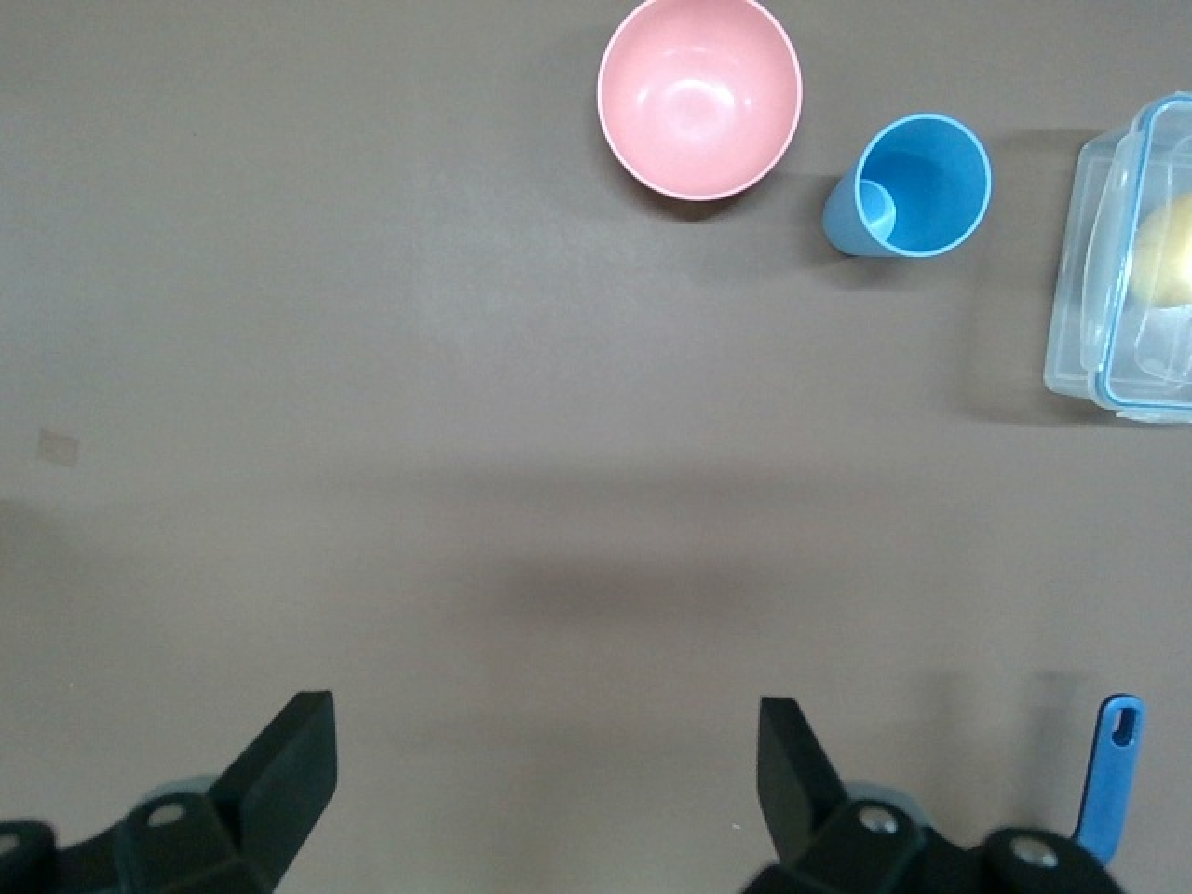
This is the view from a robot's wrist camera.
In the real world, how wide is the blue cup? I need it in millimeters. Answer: 90 mm.
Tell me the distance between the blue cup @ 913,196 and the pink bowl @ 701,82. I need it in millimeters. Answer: 169 mm.
